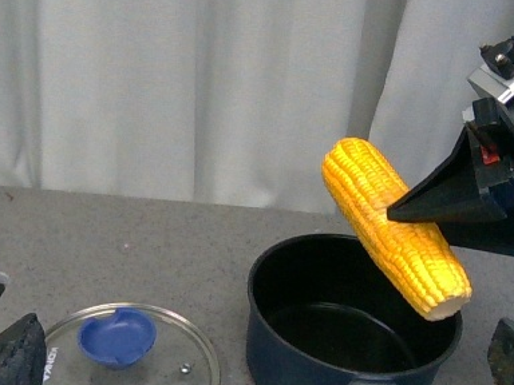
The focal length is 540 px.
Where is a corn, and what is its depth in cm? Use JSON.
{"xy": [415, 255], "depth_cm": 31.7}
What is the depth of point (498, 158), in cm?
27.9
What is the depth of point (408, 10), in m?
0.55
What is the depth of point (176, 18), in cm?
57.6
